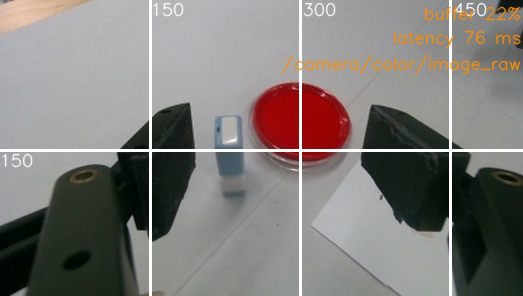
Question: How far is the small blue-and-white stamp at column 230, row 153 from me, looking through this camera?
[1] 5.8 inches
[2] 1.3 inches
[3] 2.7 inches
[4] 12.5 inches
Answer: 1

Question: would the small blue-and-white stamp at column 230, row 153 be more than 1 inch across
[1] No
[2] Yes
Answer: 1

